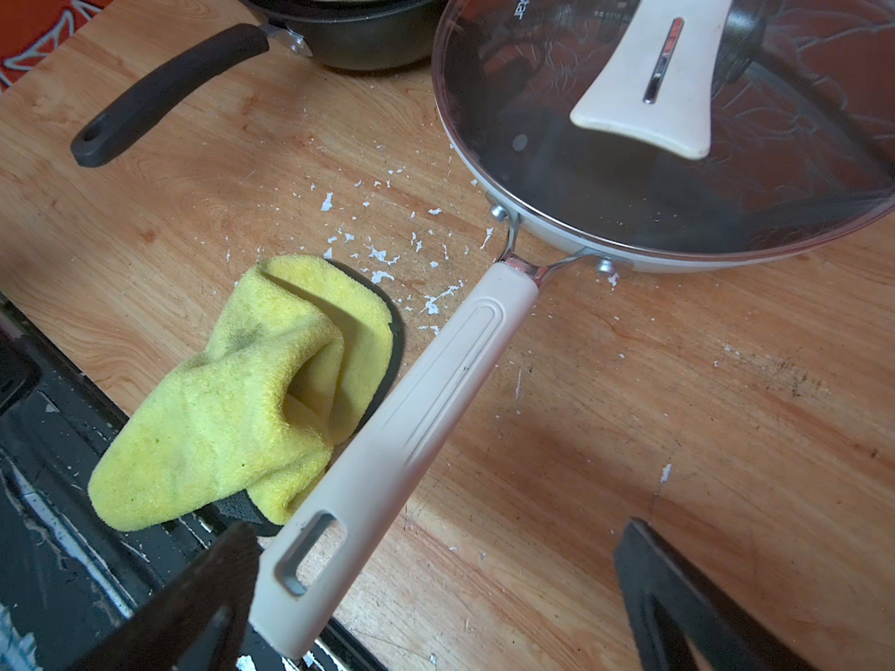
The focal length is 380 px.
Check whether the width of the cream pan handle is under 2 cm.
=> nope
The fluffy yellow cloth is how far from the camera? I need it in cm. Digits only.
=> 21.7
Measure the cream pan handle at (408,417) to the fluffy yellow cloth at (245,400), straight line. I need it in cm. Digits only.
=> 11.7
How far does the camera sit from the cream pan handle? I need it in cm. Digits only.
=> 15.5
